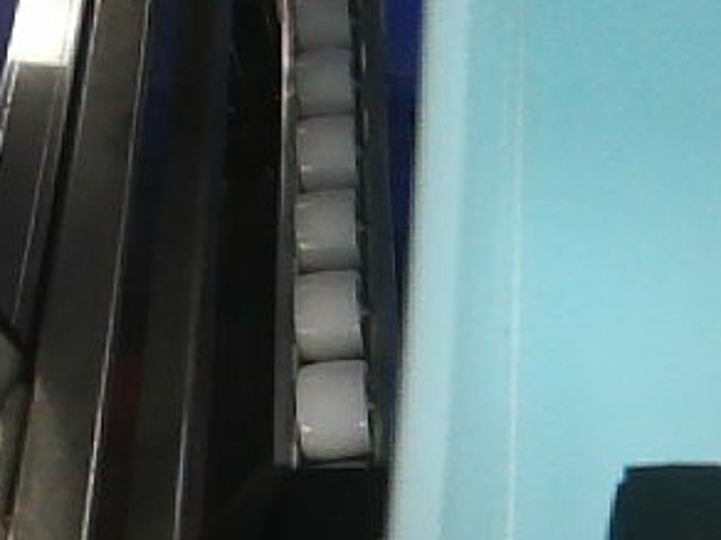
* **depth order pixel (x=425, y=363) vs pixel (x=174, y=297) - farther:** pixel (x=174, y=297)
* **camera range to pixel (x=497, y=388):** 24 centimeters
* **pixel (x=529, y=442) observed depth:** 23 centimeters
